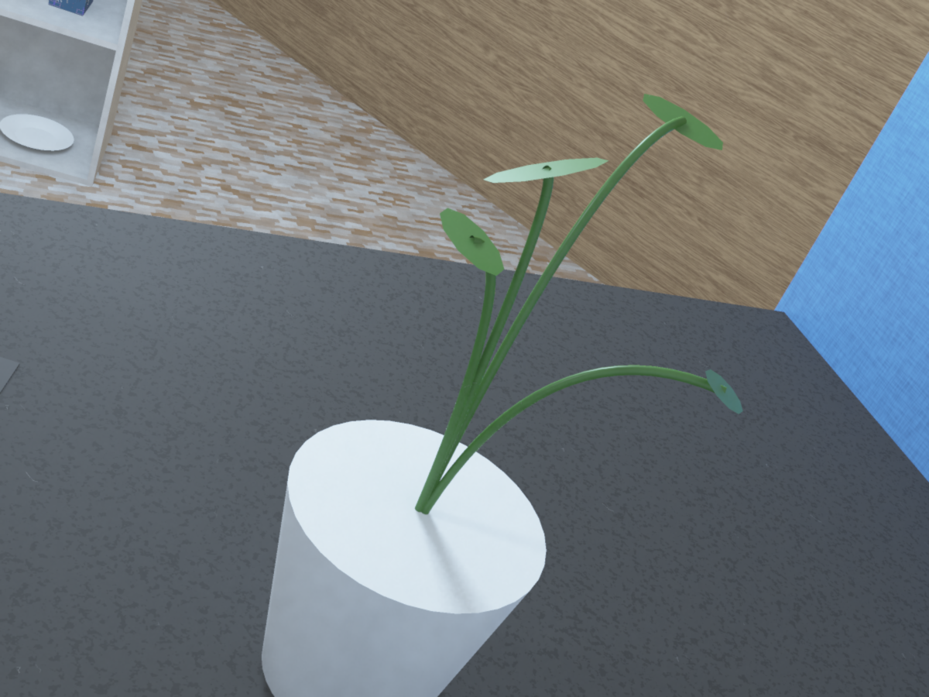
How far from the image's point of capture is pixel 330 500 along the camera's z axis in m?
0.52

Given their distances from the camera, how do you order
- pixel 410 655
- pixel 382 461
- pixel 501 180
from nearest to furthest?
pixel 501 180 → pixel 410 655 → pixel 382 461

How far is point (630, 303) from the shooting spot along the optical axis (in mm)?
1026

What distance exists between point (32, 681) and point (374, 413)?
295mm

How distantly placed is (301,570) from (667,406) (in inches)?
18.10

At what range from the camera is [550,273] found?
0.48m

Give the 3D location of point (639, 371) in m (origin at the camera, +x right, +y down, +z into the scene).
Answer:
(0.069, 0.009, 0.476)

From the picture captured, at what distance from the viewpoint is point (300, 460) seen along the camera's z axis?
0.53 m

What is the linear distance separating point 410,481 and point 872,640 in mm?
375

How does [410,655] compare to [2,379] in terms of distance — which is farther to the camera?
[2,379]

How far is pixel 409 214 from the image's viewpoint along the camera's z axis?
116.22 inches

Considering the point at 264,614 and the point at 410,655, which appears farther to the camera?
the point at 264,614

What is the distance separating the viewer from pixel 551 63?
2.98m

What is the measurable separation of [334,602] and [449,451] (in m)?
0.08

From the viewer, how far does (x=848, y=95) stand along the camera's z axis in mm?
2559

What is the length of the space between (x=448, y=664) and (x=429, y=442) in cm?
10.6

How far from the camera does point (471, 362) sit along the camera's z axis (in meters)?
0.49

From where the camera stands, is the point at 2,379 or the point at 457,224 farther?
the point at 2,379

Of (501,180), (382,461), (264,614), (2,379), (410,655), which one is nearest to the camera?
(501,180)

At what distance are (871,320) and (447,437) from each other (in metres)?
0.63

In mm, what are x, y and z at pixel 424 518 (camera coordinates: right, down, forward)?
(-17, 74, 530)

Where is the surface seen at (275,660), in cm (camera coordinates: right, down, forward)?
(-8.6, 14.1, 55.1)

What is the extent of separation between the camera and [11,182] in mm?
2430
